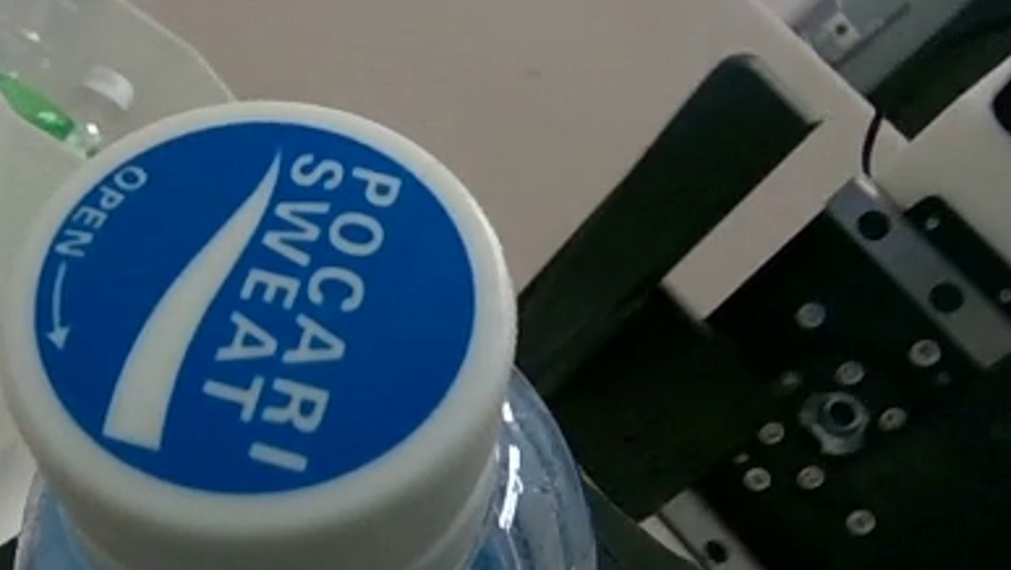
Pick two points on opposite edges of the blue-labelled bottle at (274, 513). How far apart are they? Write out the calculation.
Real span: about 5.6 cm
Opposite edges: (28, 523), (584, 501)
Apparent span = sqrt((584 - 28)^2 + (523 - 501)^2) = 556 px
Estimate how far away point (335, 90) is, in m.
0.80
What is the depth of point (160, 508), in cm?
6.4
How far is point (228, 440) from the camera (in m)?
0.07
